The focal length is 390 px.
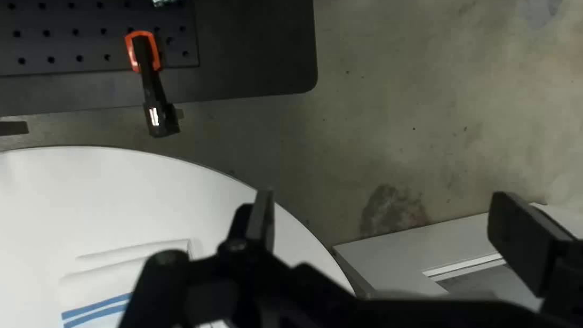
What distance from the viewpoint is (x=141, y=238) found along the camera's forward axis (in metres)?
0.55

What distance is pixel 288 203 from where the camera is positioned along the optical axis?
52.38 inches

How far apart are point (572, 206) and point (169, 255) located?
6.331 feet

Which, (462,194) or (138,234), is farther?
(462,194)

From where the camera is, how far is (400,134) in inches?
54.72

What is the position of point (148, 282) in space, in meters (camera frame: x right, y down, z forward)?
(-0.036, 0.029, 0.099)

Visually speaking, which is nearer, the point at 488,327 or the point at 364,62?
the point at 488,327

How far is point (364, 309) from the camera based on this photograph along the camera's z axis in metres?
0.08

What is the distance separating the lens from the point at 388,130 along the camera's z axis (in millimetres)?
1376

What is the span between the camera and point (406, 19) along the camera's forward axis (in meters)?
1.33

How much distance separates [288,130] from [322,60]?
0.26m

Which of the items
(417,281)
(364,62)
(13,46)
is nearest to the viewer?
(13,46)

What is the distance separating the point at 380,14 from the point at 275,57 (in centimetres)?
91.2

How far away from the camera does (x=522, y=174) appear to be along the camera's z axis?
152.2 centimetres

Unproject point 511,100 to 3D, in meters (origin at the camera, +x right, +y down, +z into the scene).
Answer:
(0.841, -0.245, 1.464)

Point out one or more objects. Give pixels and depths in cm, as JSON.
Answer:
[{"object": "clamp", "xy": [151, 83], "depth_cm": 44.8}]

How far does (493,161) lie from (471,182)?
4.72 inches

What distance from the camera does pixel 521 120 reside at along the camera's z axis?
148.6 cm
